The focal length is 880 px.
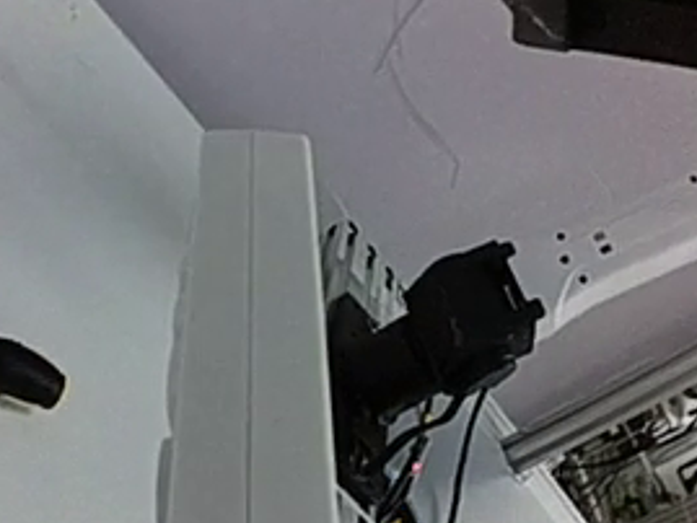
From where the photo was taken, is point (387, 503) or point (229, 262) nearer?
point (229, 262)

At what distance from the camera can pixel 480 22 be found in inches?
28.05

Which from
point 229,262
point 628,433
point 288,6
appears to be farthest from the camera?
point 628,433

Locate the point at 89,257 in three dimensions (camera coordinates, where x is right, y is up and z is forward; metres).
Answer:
(-0.148, 0.003, 0.492)

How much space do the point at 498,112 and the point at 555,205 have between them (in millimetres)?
105

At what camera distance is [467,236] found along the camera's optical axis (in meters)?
0.807

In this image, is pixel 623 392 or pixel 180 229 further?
pixel 623 392

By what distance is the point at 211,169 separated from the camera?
5.61 inches

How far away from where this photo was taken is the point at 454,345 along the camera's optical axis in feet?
1.888

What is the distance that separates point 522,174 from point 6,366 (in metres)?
0.528

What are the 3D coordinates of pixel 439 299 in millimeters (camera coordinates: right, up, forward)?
(61, -25, 593)

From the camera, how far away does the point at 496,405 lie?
895mm

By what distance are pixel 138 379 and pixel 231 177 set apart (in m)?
0.354

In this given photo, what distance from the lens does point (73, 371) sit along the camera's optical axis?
0.430 m

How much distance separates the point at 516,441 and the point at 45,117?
588mm

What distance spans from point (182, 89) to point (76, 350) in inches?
14.11

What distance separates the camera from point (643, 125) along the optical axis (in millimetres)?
746

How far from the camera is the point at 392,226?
805 millimetres

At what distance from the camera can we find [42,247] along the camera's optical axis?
46.0 cm

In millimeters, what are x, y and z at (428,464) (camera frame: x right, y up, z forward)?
(67, -166, 712)

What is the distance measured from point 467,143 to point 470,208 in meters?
0.062

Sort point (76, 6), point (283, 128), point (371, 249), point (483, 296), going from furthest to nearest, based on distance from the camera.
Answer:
1. point (371, 249)
2. point (283, 128)
3. point (76, 6)
4. point (483, 296)

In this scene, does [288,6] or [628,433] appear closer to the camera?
[288,6]
